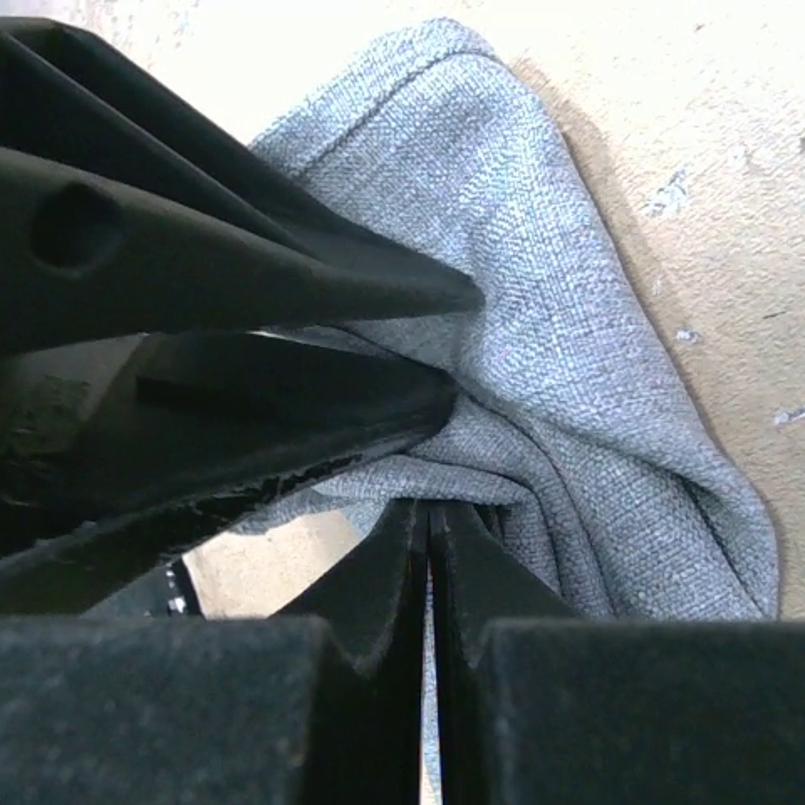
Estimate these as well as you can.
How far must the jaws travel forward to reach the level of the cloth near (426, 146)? 0.030 meters
